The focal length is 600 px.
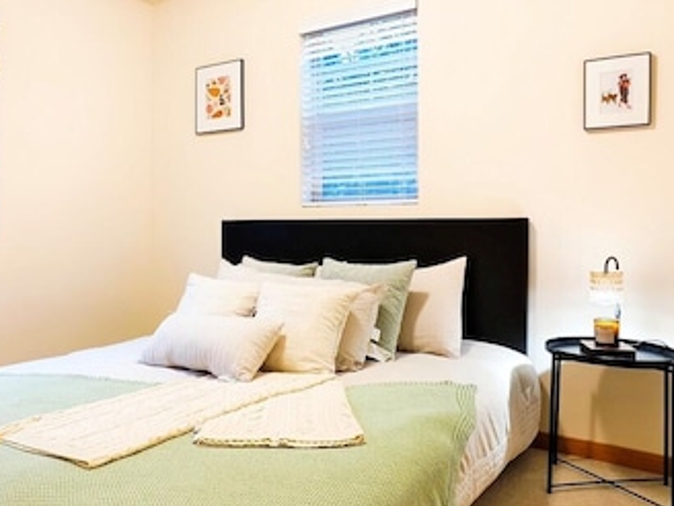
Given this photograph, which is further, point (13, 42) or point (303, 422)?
point (13, 42)

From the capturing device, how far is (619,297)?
97.9 inches

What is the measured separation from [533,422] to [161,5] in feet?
11.2

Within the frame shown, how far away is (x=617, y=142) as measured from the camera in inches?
106

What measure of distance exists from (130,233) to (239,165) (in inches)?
36.2

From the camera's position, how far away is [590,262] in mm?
2762

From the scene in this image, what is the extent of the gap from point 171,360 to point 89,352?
524 mm

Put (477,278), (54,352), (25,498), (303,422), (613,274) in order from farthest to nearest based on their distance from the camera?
(54,352), (477,278), (613,274), (303,422), (25,498)

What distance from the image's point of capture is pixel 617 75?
8.71ft

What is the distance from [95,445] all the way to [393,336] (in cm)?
144

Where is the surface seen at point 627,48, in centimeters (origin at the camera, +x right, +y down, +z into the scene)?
(121, -87, 266)

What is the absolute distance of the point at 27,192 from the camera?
3.24 metres

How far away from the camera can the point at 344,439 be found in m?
1.54

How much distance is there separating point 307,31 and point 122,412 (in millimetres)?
2440

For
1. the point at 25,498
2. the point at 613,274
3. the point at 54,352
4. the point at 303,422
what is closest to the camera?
the point at 25,498

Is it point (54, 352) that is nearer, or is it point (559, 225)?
point (559, 225)

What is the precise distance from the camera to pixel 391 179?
326 centimetres

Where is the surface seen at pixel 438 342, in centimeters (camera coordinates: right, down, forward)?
(42, 38, 265)

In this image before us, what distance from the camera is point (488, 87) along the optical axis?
9.66 ft

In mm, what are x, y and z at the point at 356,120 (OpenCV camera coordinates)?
(91, -741, 3326)

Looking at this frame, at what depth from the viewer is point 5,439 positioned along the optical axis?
4.78 feet

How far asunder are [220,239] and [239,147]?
59 centimetres

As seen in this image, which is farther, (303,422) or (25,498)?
(303,422)
